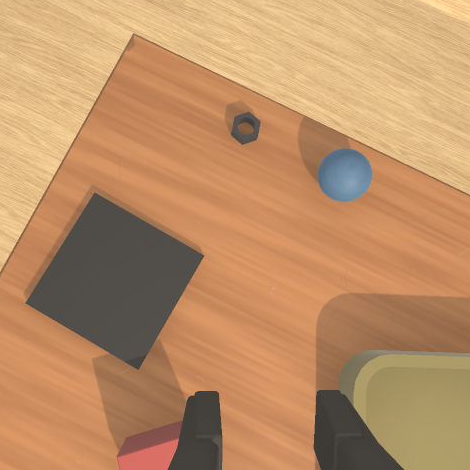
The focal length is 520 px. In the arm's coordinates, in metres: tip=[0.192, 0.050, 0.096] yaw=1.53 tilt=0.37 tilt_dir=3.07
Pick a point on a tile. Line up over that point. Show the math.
Tile: at (115, 280)
Going straight down, the gripper lands at: (228, 361)
Error right in the image ≈ -0.065 m
Error up in the image ≈ 0.047 m
Image right, in the arm's axes = (cos(yaw), sin(yaw)) = (cos(1.53), sin(1.53)) = (0.041, 0.999)
Image up, in the arm's axes = (-sin(yaw), cos(yaw)) = (-0.999, 0.041)
Move = error right × image right + error up × image up = -0.065 × (0.041, 0.999) + 0.047 × (-0.999, 0.041) = (-0.050, -0.063) m
New position = tip + move = (0.192, 0.050) + (-0.050, -0.063) = (0.142, -0.013) m
Length of the move = √((-0.050)² + (-0.063)²) = 0.080 m
Already lined up (within 0.02 m)? 0.080 ≥ 0.02, so no
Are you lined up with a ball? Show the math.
Ball: at (344, 175)
Going straight down, the gripper lands at: (228, 361)
Error right in the image ≈ 0.063 m
Error up in the image ≈ 0.103 m
Image right, in the arm's axes = (cos(yaw), sin(yaw)) = (cos(1.53), sin(1.53)) = (0.041, 0.999)
Image up, in the arm's axes = (-sin(yaw), cos(yaw)) = (-0.999, 0.041)
Move = error right × image right + error up × image up = 0.063 × (0.041, 0.999) + 0.103 × (-0.999, 0.041) = (-0.100, 0.067) m
New position = tip + move = (0.192, 0.050) + (-0.100, 0.067) = (0.092, 0.117) m
Length of the move = √((-0.100)² + 0.067²) = 0.120 m
Lined up (within 0.02 m)? 0.120 ≥ 0.02, so no
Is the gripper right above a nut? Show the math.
Nut: at (245, 119)
Going straight down, the gripper lands at: (228, 361)
Error right in the image ≈ 0.011 m
Error up in the image ≈ 0.144 m
Image right, in the arm's axes = (cos(yaw), sin(yaw)) = (cos(1.53), sin(1.53)) = (0.041, 0.999)
Image up, in the arm's axes = (-sin(yaw), cos(yaw)) = (-0.999, 0.041)
Move = error right × image right + error up × image up = 0.011 × (0.041, 0.999) + 0.144 × (-0.999, 0.041) = (-0.143, 0.017) m
New position = tip + move = (0.192, 0.050) + (-0.143, 0.017) = (0.049, 0.067) m
Length of the move = √((-0.143)² + 0.017²) = 0.144 m
Lined up (within 0.02 m)? 0.144 ≥ 0.02, so no
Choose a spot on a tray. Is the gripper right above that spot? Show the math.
Tray: at (444, 407)
Going straight down, the gripper lands at: (228, 361)
Error right in the image ≈ 0.123 m
Error up in the image ≈ -0.026 m
Image right, in the arm's axes = (cos(yaw), sin(yaw)) = (cos(1.53), sin(1.53)) = (0.041, 0.999)
Image up, in the arm's axes = (-sin(yaw), cos(yaw)) = (-0.999, 0.041)
Move = error right × image right + error up × image up = 0.123 × (0.041, 0.999) + (-0.026) × (-0.999, 0.041) = (0.031, 0.122) m
New position = tip + move = (0.192, 0.050) + (0.031, 0.122) = (0.223, 0.172) m
Length of the move = √(0.031² + 0.122²) = 0.126 m
Lined up (within 0.02 m)? 0.126 ≥ 0.02, so no
